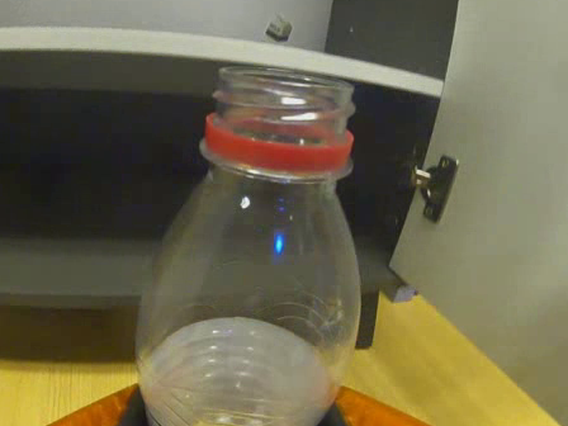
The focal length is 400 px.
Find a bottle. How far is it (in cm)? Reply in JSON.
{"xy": [252, 297], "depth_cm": 9.4}
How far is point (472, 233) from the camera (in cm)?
26.4
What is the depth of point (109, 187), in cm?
42.0
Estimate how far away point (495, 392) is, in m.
0.342
